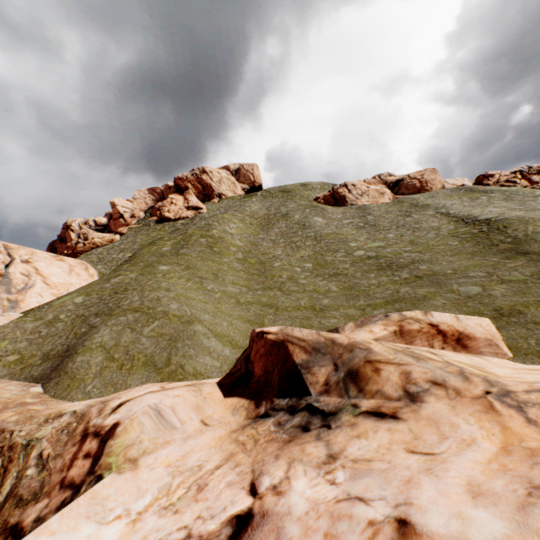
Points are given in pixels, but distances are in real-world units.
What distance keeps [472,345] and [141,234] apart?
63.1m

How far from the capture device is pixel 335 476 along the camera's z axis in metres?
5.14

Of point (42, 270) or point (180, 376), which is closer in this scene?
point (180, 376)

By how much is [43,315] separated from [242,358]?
17137 millimetres

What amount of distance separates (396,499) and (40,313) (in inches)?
995

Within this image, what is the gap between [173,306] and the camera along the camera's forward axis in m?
17.4

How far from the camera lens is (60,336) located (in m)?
16.8

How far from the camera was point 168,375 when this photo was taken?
1219cm

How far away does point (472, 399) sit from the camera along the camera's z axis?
6176 mm

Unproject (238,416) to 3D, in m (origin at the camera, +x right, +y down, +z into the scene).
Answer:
(-1.09, 5.06, 9.33)

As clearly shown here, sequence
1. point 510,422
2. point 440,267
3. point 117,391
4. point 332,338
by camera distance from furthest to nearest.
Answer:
1. point 440,267
2. point 117,391
3. point 332,338
4. point 510,422

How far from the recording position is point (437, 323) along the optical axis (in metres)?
11.4

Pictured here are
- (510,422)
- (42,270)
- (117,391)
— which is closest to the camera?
(510,422)

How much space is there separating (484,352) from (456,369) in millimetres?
5330

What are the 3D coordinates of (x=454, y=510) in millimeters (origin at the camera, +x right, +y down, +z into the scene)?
(2365, 3079, 3463)

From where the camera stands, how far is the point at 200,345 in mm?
14156

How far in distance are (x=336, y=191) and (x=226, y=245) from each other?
116 feet

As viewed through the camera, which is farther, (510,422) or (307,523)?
(510,422)

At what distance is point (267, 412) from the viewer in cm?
872

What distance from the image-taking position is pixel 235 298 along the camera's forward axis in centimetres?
2170

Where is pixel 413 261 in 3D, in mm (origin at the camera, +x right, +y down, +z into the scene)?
(12596, -776, 23641)

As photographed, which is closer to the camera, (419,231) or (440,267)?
(440,267)

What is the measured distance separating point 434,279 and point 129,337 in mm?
20263
